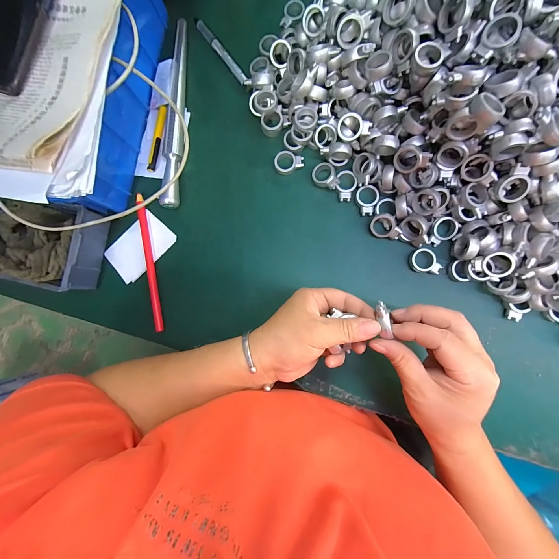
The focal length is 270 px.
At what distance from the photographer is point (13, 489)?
4.90 inches

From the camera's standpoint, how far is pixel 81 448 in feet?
0.538

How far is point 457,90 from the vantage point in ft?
0.786

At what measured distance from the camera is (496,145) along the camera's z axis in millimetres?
240

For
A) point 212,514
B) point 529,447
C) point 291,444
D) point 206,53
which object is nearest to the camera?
point 212,514

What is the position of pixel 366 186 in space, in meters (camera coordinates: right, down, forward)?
(0.099, -0.105, 0.307)

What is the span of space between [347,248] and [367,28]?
21.5 cm

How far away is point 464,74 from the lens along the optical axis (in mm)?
228

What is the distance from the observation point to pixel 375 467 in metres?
0.210

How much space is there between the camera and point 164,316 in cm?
33.4

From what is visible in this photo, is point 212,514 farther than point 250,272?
No

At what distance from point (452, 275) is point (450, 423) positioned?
0.520 ft

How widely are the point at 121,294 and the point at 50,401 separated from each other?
0.517 feet

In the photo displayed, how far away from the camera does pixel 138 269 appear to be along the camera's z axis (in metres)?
0.336

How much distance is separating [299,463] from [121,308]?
27.7 centimetres

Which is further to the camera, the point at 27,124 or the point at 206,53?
the point at 206,53

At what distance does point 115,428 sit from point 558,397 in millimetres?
422

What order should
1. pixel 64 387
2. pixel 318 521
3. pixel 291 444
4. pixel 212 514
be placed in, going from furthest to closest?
1. pixel 64 387
2. pixel 291 444
3. pixel 318 521
4. pixel 212 514

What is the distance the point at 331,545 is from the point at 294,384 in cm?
15.9

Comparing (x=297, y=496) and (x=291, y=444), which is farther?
(x=291, y=444)

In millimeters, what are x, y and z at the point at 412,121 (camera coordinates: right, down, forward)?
(132, -156, 268)

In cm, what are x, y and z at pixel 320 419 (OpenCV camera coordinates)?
(3.5, 12.0, 23.3)

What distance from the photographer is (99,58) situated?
0.234 meters
